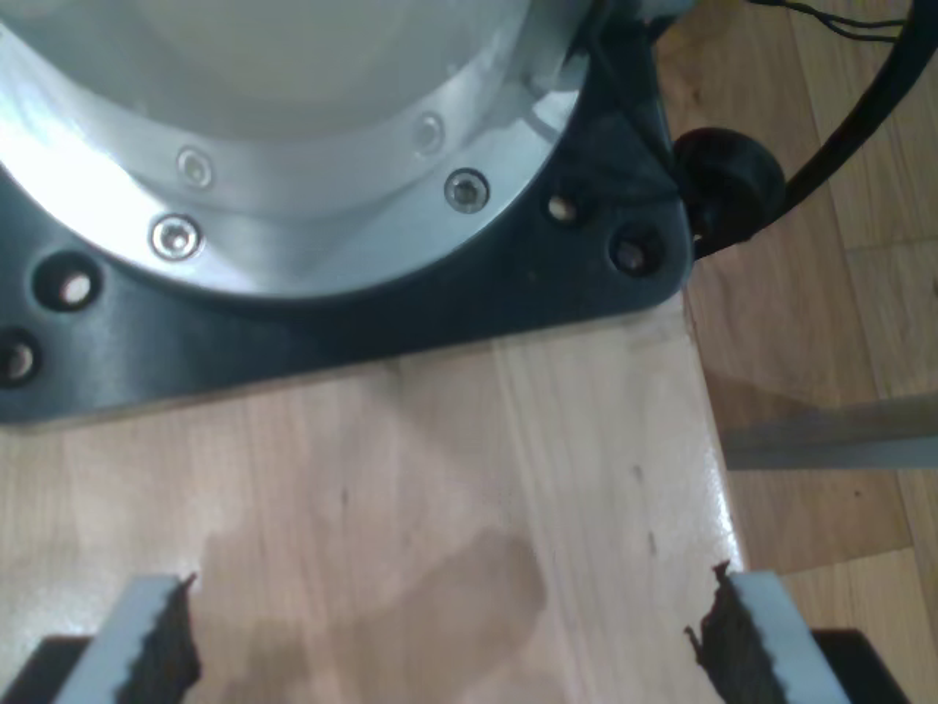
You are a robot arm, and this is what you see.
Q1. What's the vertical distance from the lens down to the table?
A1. 176 millimeters

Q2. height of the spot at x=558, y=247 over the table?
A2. 0 millimeters

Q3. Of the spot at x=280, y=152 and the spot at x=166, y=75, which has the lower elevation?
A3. the spot at x=280, y=152

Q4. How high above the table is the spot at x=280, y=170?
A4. 29 millimeters

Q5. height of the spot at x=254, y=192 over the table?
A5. 21 millimeters

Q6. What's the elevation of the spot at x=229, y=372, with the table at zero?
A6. 0 millimeters

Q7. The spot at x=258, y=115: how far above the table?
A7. 49 millimeters

